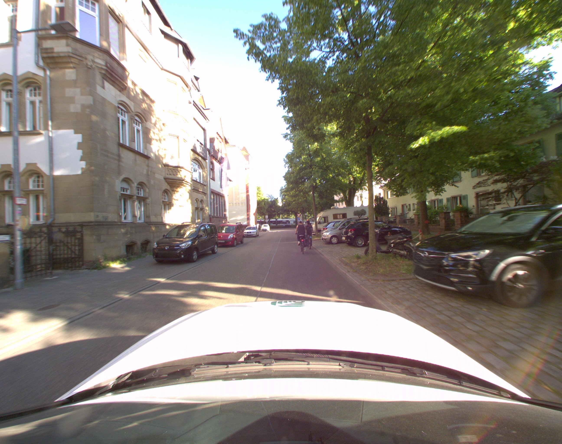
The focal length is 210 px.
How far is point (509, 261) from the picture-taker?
3643 mm

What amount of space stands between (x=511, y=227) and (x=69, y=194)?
13500 mm

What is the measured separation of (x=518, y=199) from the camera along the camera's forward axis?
579 inches

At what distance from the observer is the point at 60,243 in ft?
26.8

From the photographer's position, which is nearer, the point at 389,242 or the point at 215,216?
the point at 389,242

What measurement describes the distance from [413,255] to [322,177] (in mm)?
14683

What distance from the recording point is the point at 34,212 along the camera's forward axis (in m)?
8.65

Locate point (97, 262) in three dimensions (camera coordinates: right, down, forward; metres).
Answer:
(-7.27, 1.61, 8.16)

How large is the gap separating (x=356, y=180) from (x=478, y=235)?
2561 centimetres

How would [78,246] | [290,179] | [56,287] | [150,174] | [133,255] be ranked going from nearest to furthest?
[56,287] → [78,246] → [133,255] → [150,174] → [290,179]

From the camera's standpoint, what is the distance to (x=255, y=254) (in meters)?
11.0

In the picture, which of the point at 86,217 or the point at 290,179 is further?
the point at 290,179

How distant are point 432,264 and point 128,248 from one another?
11.9 m

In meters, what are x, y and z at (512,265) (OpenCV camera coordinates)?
(3.65, 0.70, 3.38)

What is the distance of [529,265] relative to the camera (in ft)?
11.3

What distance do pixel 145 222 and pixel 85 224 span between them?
10.7ft

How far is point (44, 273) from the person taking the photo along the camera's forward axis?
6.85 metres

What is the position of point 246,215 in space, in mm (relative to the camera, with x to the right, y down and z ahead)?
(-8138, -1154, 44205)

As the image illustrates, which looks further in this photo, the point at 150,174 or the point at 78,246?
the point at 150,174

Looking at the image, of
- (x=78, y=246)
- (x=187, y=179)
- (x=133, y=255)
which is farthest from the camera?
(x=187, y=179)

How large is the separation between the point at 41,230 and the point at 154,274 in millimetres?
5407

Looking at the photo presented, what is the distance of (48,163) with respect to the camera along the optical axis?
27.2 ft

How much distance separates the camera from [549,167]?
10.8 meters
